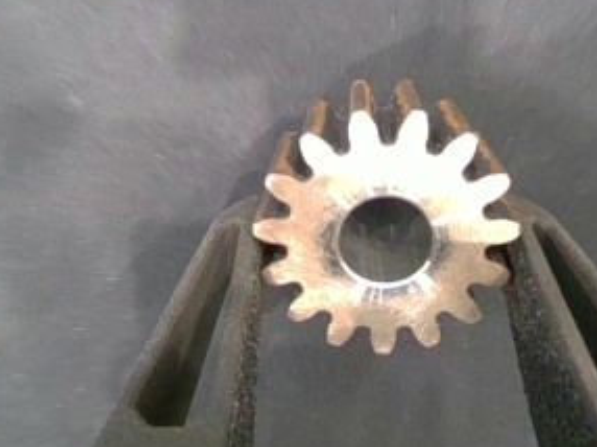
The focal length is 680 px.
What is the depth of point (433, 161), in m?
0.106
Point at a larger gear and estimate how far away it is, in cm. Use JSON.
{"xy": [383, 174], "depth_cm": 10.6}
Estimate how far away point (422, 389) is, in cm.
16.6
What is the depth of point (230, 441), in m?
0.074
